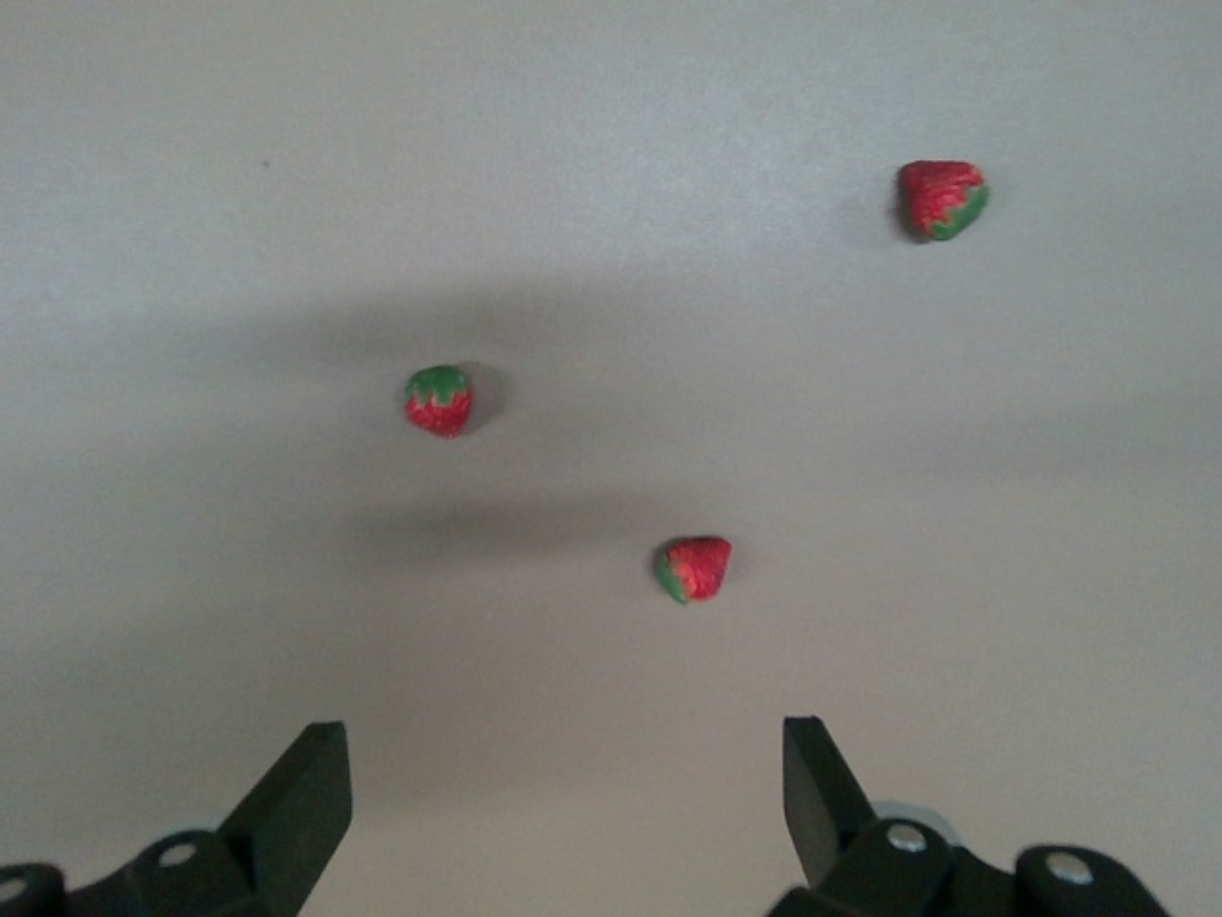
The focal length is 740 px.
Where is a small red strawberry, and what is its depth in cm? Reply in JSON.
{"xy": [690, 562], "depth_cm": 36.9}
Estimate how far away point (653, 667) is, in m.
0.403
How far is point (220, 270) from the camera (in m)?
0.341
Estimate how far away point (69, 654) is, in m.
0.395
